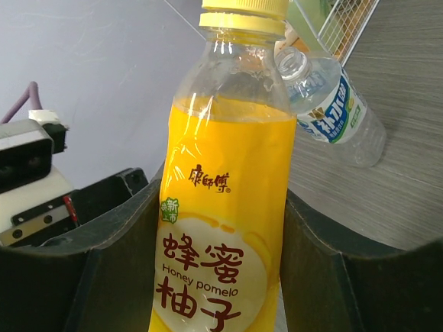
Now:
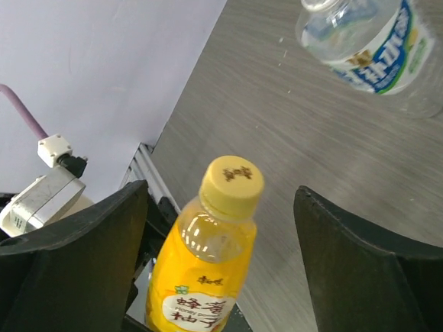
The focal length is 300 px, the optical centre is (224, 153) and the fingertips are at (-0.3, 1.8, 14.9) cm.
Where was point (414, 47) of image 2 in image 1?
[352, 110]
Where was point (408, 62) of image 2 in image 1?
[349, 119]
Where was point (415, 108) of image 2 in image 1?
[360, 159]
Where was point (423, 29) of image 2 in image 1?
[357, 99]
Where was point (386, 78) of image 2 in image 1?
[336, 129]
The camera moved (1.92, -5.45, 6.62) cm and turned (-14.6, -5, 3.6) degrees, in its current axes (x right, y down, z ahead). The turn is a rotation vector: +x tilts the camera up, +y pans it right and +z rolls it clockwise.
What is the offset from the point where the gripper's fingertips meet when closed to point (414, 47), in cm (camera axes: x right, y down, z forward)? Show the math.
In image 1: (352, 110)
Lens distortion: small
With the camera's turn undone = (352, 110) rotated by (14.6, 5, -3.6) degrees = (390, 13)
Disparity in y = 13 − 47 = -34 px
Pixels from centre = 13 − 153 = -140 px
Depth = (focal length × move down − pixels from centre × move ahead) ÷ disparity = (300 × (-5.45) − (-140) × 6.62) ÷ (-34) = (-1635 − (-926.8)) ÷ (-34) = -708.2 ÷ (-34) = 20.8 cm
Right of the camera = (x − centre x) × depth ÷ focal length = (414 − 224) × 20.8 ÷ 300 = 13.2 cm
Down from the camera = (y − centre y) × depth ÷ focal length = (47 − 153) × 20.8 ÷ 300 = -7.3 cm
Offset = (right, down, depth) − fingertips = (13.2, -7.3, 20.8) − (-0.3, 1.8, 14.9) = (13.5, -9.1, 5.9) cm
Between the fingers? no
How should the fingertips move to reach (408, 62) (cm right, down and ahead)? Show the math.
In image 1: (349, 119)
Lens distortion: small
With the camera's turn undone = (349, 119) rotated by (14.6, 5, -3.6) degrees = (386, 24)
Disparity in y = 24 − 62 = -38 px
Pixels from centre = 24 − 153 = -129 px
Depth = (focal length × move down − pixels from centre × move ahead) ÷ disparity = (300 × (-5.45) − (-129) × 6.62) ÷ (-38) = (-1635 − (-853.98)) ÷ (-38) = -781.02 ÷ (-38) = 20.6 cm
Right of the camera ≈ 12.7 cm
Down from the camera ≈ -6.4 cm
Offset = (right, down, depth) − fingertips = (12.7, -6.4, 20.6) − (-0.3, 1.8, 14.9) = (13.0, -8.2, 5.7) cm
Between the fingers? no
